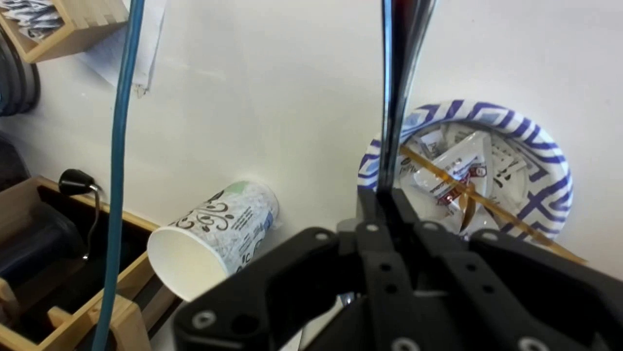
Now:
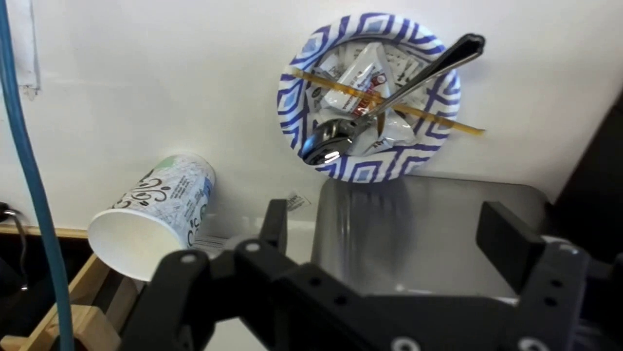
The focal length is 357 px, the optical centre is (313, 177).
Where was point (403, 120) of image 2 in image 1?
[492, 220]
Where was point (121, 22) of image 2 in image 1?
[234, 52]
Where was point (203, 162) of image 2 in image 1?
[271, 195]
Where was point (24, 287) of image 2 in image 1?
[85, 256]
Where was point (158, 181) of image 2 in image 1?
[225, 207]
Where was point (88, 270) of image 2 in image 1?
[138, 265]
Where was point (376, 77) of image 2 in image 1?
[475, 168]
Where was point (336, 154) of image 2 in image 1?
hidden
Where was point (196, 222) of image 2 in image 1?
[248, 257]
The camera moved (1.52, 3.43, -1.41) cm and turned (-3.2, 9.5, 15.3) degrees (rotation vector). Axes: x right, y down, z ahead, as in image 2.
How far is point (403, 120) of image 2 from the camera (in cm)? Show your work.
Same point in image 1: (492, 220)
Lens distortion: small
Corrected for the turn = (492, 220) rotated by (3.2, -9.5, -15.3) degrees = (425, 160)
Disparity in y = 160 - 120 = 40 px
Pixels from centre = 160 - 177 = -17 px
Depth = (focal length * move down - pixels from centre * move ahead) / disparity = (357 * 3.43 - (-17) * (-1.41)) / 40 = (1224.51 - 23.97) / 40 = 1200.54 / 40 = 30.0 cm
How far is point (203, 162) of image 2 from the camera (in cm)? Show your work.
Same point in image 1: (271, 195)
Lens distortion: small
Corrected for the turn = (271, 195) rotated by (3.2, -9.5, -15.3) degrees = (214, 194)
Disparity in y = 194 - 162 = 32 px
Pixels from centre = 194 - 177 = 17 px
Depth = (focal length * move down - pixels from centre * move ahead) / disparity = (357 * 3.43 - 17 * (-1.41)) / 32 = (1224.51 - (-23.97)) / 32 = 1248.48 / 32 = 39.0 cm
